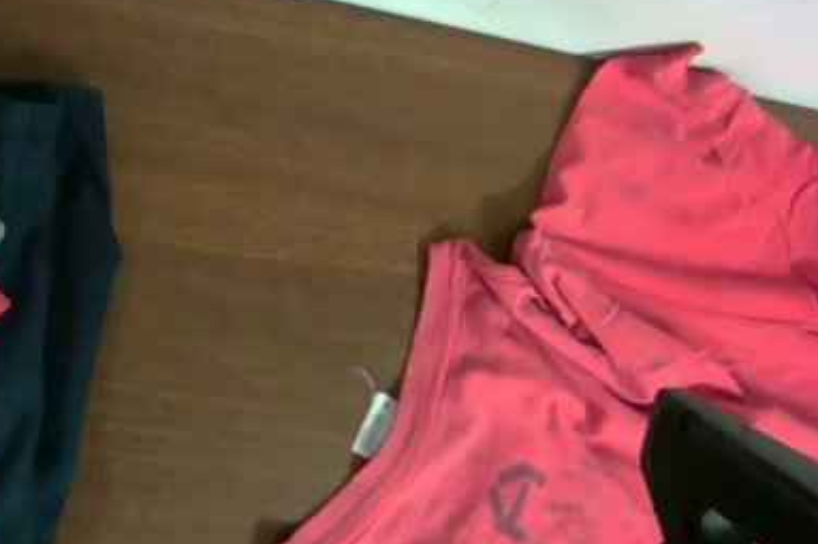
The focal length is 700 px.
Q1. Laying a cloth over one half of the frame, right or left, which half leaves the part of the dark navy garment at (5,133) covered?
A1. left

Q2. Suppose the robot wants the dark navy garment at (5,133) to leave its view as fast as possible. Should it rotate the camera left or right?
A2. right

